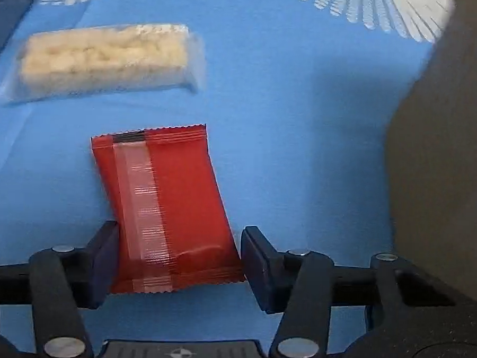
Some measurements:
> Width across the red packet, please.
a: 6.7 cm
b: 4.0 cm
b
